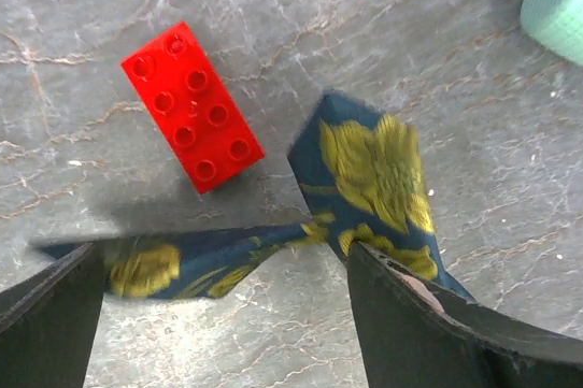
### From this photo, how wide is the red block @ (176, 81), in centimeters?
About 3.2 centimeters.

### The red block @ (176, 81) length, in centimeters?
I make the red block @ (176, 81) about 6.4 centimeters.

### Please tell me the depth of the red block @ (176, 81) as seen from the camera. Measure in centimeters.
Around 18.7 centimeters.

